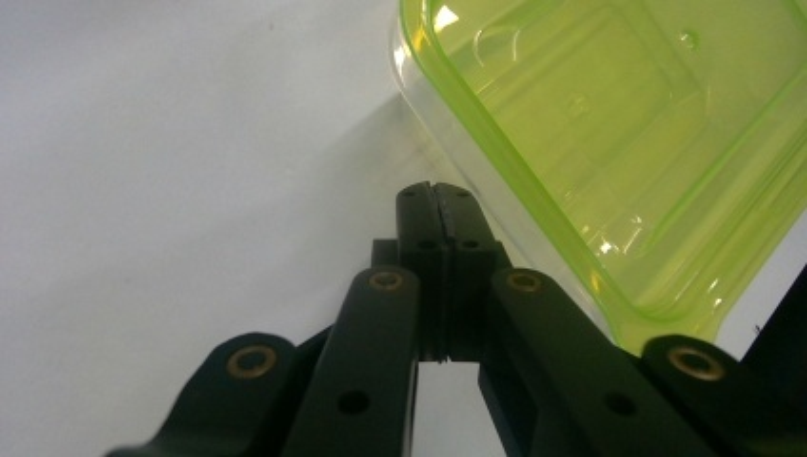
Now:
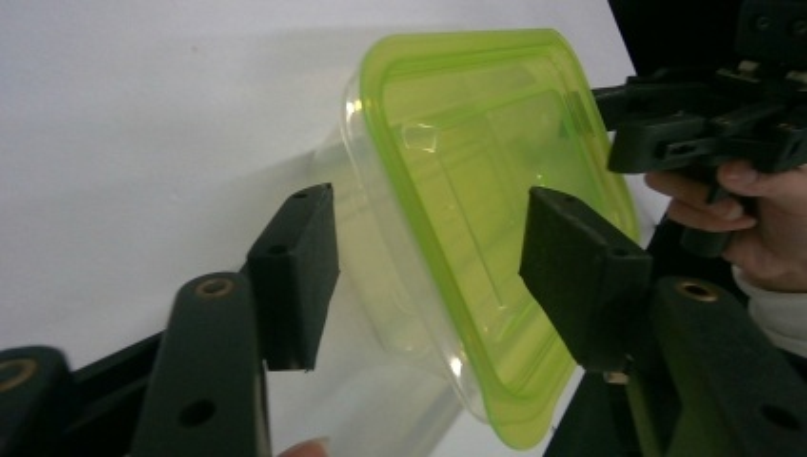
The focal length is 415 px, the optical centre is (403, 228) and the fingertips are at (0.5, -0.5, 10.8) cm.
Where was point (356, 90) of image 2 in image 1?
[400, 32]
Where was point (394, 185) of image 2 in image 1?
[466, 125]
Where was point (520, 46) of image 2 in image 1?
out of view
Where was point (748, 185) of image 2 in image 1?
out of view
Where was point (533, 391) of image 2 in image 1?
[685, 310]
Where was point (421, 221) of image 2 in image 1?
[505, 154]
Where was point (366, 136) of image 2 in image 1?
[423, 78]
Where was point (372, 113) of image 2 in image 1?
[423, 51]
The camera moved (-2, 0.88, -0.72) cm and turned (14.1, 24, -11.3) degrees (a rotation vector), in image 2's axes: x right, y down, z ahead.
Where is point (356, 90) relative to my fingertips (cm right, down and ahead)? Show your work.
In image 1: (400, 32)
Lens distortion: small
With the camera's turn undone = (400, 32) rotated by (-14.1, -24, 11.3) degrees = (253, 123)
Shift in x = 253 - 356 = -103 px
Pixels from centre = 253 - 403 = -150 px
Depth = (focal length * move right - pixels from centre * move ahead) / shift = (415 * (-2) - (-150) * (-0.72)) / (-103) = (-830 - 108) / (-103) = -938 / (-103) = 9.1 cm
Right of the camera = (x - centre x) * depth / focal length = (356 - 403) * 9.1 / 415 = -1.0 cm
Down from the camera = (y - centre y) * depth / focal length = (90 - 228) * 9.1 / 415 = -3.0 cm
Offset = (right, down, depth) - fingertips = (-1.0, -3.0, 9.1) - (0.5, -0.5, 10.8) = (-1.5, -2.5, -1.7) cm
Between the fingers? no
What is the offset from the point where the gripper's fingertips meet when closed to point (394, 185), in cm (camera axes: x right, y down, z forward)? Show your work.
In image 1: (466, 125)
Lens distortion: small
With the camera's turn undone = (466, 125) rotated by (-14.1, -24, 11.3) degrees = (299, 226)
Shift in x = 299 - 394 = -95 px
Pixels from centre = 299 - 403 = -104 px
Depth = (focal length * move right - pixels from centre * move ahead) / shift = (415 * (-2) - (-104) * (-0.72)) / (-95) = (-830 - 74.88) / (-95) = -904.88 / (-95) = 9.5 cm
Right of the camera = (x - centre x) * depth / focal length = (394 - 403) * 9.5 / 415 = -0.2 cm
Down from the camera = (y - centre y) * depth / focal length = (185 - 228) * 9.5 / 415 = -1.0 cm
Offset = (right, down, depth) - fingertips = (-0.2, -1.0, 9.5) - (0.5, -0.5, 10.8) = (-0.7, -0.5, -1.3) cm
Between the fingers? yes
